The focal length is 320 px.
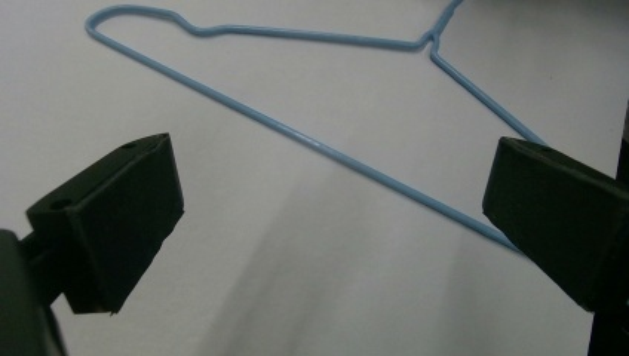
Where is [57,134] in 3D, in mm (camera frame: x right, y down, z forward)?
(-138, -24, 170)

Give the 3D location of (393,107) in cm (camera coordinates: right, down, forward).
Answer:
(4.7, -4.2, 19.0)

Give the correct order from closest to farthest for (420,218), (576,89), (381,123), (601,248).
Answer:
(601,248)
(420,218)
(381,123)
(576,89)

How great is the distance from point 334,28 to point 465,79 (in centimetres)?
9.1

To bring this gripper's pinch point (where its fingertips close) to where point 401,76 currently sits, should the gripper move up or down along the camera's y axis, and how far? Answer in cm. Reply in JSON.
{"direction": "up", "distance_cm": 5.9}

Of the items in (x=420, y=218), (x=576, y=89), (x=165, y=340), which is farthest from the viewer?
(x=576, y=89)

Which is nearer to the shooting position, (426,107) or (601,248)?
(601,248)

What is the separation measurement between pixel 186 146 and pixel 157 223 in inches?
3.97

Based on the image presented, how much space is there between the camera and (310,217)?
158 millimetres

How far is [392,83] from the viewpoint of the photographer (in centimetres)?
19.8

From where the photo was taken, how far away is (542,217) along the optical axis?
0.074 metres

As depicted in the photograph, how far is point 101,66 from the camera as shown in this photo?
192mm

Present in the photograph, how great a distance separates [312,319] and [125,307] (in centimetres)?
7.9

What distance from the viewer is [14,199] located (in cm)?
15.4

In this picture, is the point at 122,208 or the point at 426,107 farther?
the point at 426,107

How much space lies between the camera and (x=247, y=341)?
0.132m

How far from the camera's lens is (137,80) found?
18.9cm

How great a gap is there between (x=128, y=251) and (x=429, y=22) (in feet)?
0.766

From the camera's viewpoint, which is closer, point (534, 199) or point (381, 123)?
point (534, 199)

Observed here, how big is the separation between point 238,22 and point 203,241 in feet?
0.487

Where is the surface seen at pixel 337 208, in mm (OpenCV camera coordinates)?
(11, 15, 161)

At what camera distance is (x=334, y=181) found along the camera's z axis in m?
0.167

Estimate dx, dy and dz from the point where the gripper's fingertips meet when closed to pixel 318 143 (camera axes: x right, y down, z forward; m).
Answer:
(-0.003, -0.014, 0.068)

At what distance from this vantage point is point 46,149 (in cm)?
16.6

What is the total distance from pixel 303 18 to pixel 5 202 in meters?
0.197

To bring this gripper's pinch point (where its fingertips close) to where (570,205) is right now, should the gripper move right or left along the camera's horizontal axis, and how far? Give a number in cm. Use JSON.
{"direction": "right", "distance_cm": 4.9}

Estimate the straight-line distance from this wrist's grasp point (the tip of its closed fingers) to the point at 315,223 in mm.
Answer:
56
